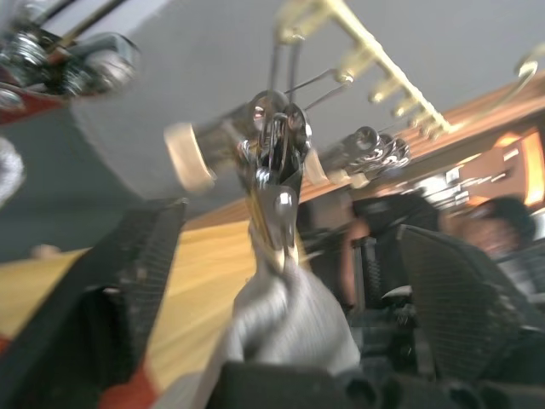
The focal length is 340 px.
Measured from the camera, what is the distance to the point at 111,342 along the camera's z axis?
69 millimetres

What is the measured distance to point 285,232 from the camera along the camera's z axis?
0.327 ft

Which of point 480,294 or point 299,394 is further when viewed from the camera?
point 480,294

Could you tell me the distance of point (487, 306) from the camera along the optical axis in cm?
6.9

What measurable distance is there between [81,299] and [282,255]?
54mm

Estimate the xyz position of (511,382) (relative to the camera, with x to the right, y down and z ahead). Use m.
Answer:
(0.045, 0.034, 0.062)

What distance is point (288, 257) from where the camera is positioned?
0.100 m

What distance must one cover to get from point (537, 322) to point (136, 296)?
7.8cm

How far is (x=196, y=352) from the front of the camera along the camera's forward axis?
0.335 metres

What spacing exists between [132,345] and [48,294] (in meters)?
0.019

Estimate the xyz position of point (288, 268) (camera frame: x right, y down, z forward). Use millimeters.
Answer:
(5, 19, 99)

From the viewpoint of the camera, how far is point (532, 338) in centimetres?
6.0

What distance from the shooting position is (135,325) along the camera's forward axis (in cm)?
6.8

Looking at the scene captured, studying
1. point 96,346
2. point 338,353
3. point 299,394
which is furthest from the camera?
point 338,353

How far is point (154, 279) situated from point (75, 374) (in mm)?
23

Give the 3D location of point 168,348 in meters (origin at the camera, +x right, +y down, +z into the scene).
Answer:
(-0.099, 0.136, 0.312)

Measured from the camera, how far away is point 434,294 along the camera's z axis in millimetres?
88

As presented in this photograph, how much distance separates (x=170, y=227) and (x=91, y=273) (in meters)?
0.027

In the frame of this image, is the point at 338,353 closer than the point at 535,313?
No

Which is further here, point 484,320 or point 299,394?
point 484,320

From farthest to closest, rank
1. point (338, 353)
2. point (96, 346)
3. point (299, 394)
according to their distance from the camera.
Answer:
point (338, 353), point (96, 346), point (299, 394)

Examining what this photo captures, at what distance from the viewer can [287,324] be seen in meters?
0.086
